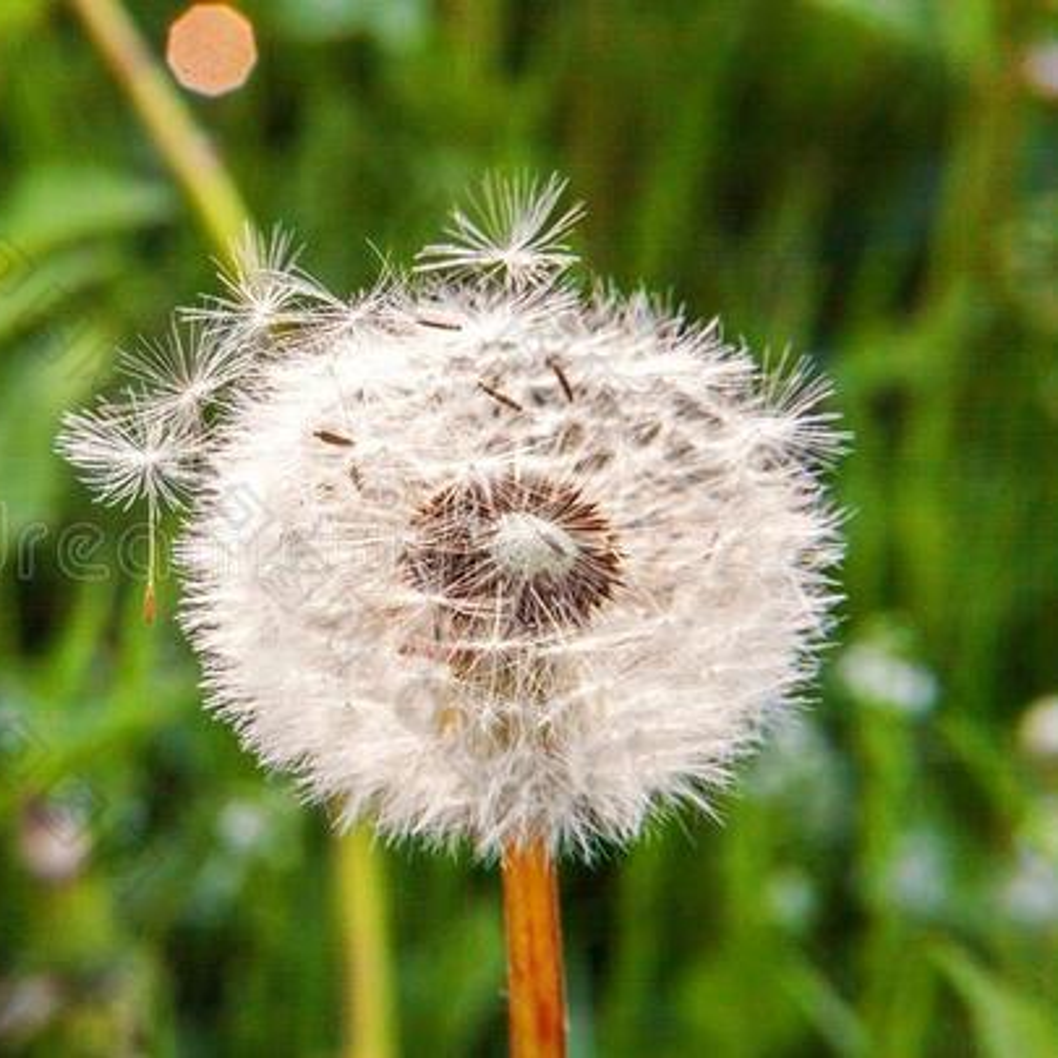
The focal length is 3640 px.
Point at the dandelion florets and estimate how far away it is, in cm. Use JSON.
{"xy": [487, 539], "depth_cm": 23.1}
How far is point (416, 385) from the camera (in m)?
0.244
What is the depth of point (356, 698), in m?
0.235
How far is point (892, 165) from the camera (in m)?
0.462
